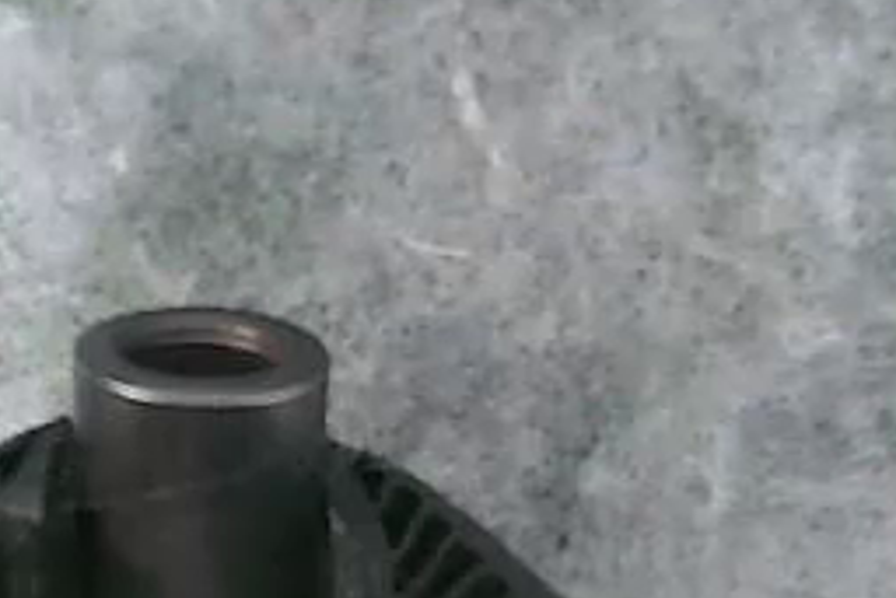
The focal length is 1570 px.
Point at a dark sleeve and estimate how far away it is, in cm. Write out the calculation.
Pixel: (194, 421)
Opposite edges: (92, 571), (330, 571)
Size in pixels = 330 − 92 = 238 px
Real size ≈ 1.7 cm
Distance from the camera = focal length × real size / size in pixels = 1570 × 1.7 / 238 = 11.2 cm
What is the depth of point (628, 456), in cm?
13.2
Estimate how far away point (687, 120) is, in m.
0.127
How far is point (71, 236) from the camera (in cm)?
13.1
